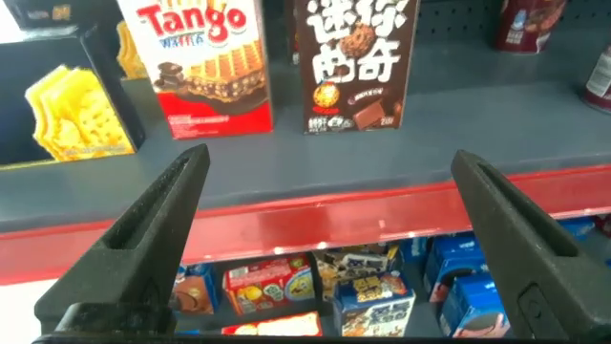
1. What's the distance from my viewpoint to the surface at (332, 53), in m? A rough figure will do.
Approximately 0.25 metres.
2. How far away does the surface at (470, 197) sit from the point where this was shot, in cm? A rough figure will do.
It's 11 centimetres away.
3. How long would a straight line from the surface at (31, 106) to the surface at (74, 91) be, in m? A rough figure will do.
~0.04 metres
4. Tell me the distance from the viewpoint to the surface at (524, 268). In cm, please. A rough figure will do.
8 centimetres, roughly.
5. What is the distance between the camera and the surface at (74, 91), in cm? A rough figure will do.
Around 25 centimetres.
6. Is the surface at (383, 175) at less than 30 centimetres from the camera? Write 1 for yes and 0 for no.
1
